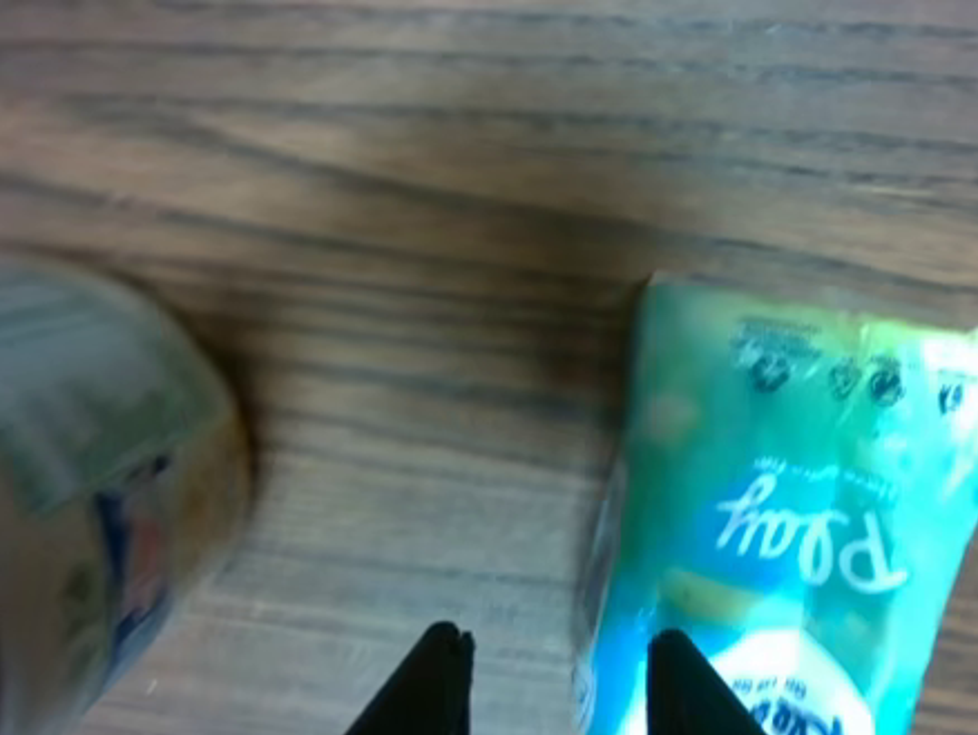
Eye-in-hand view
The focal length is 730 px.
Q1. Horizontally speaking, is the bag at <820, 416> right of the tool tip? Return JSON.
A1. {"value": true}

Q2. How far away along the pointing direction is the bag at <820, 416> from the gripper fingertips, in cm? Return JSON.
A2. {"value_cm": 1.3}

